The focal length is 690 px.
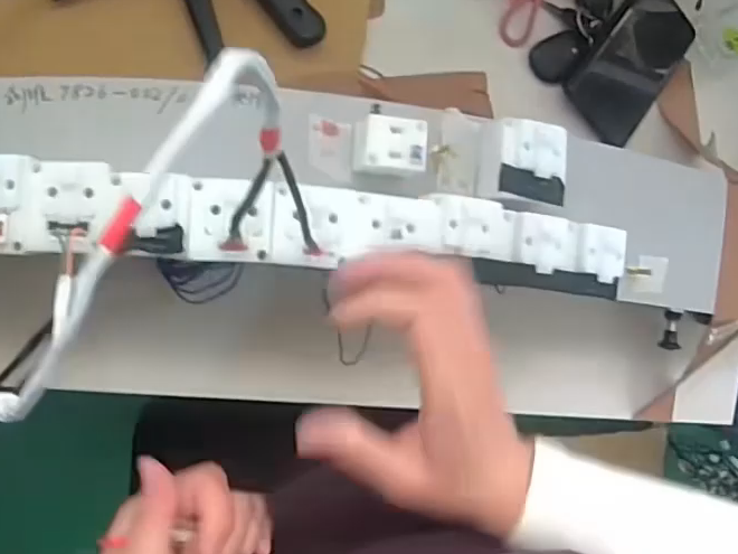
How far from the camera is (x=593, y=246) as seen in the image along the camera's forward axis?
1.363ft

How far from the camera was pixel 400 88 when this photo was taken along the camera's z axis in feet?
1.699

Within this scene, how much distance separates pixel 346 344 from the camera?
478 millimetres

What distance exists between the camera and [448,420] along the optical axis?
0.981 ft

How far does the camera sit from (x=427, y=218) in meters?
0.398

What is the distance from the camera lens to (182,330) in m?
0.457

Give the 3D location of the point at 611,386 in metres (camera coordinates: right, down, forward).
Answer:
(0.210, 0.087, 0.563)

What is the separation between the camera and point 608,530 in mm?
321

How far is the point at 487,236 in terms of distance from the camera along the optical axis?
40.6 cm

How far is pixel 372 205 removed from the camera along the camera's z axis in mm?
393

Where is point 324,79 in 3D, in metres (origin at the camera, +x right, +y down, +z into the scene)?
(-0.030, -0.145, 0.490)
